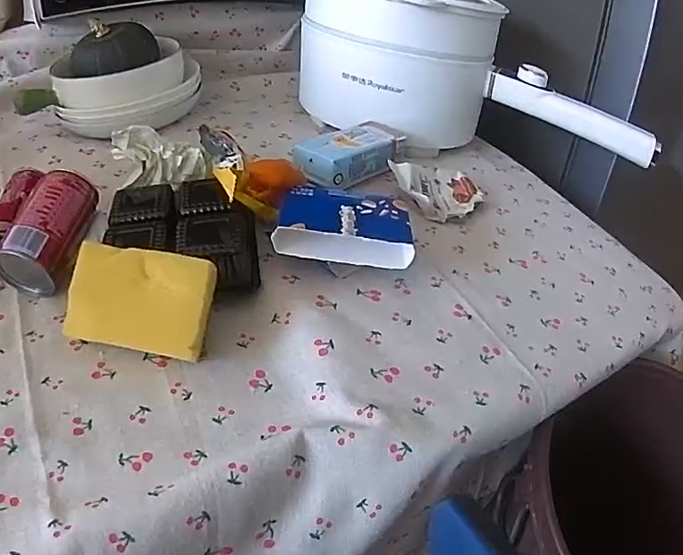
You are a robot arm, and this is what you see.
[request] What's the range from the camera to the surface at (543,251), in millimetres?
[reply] 478
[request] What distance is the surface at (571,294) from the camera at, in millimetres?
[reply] 433
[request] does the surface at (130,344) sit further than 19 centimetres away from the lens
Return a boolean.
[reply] true
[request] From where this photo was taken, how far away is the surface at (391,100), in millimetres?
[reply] 548
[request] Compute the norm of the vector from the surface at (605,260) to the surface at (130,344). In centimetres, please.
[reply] 43.0
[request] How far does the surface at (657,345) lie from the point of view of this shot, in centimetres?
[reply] 43.1
